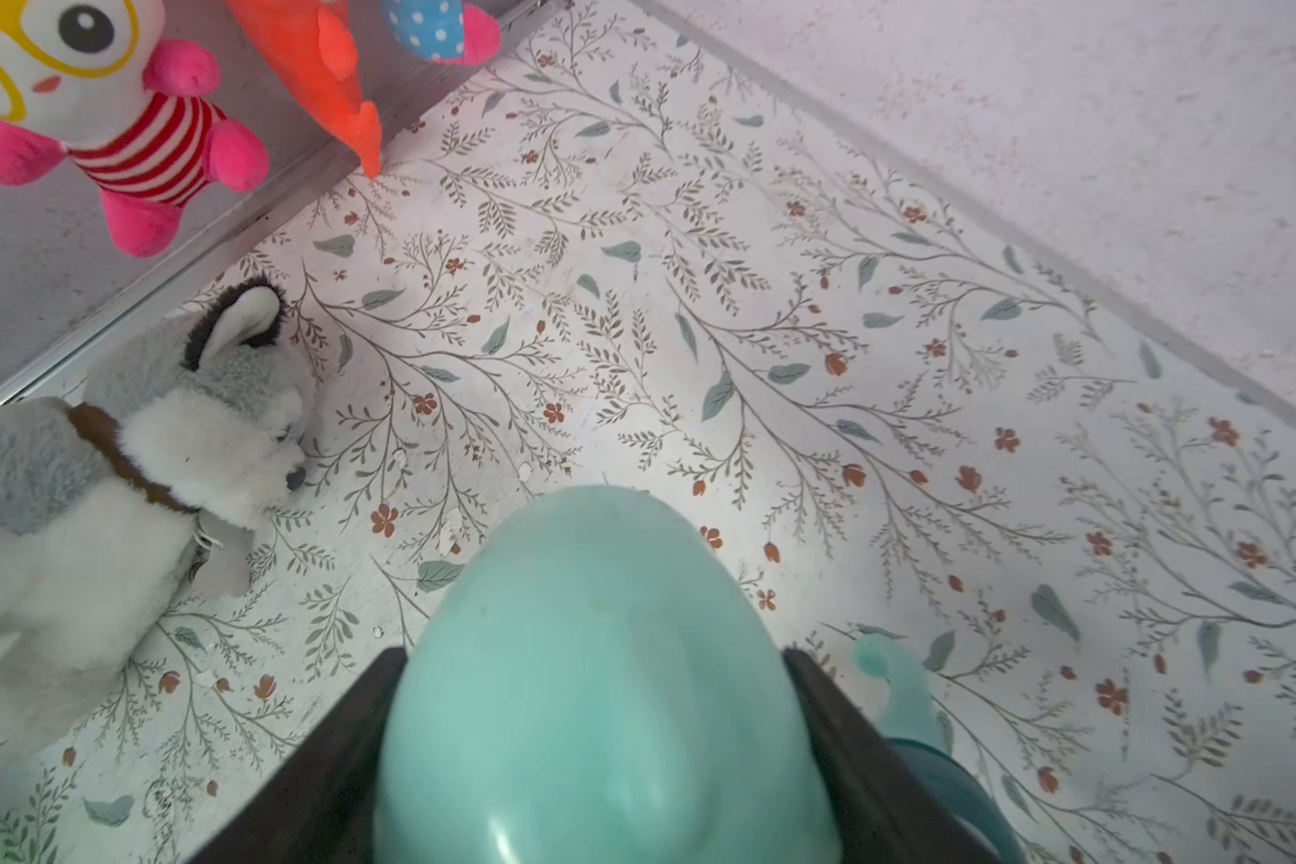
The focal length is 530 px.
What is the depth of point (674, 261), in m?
0.410
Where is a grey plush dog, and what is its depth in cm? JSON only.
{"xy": [20, 517], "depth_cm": 23.8}
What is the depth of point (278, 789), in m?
0.064
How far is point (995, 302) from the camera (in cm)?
39.4
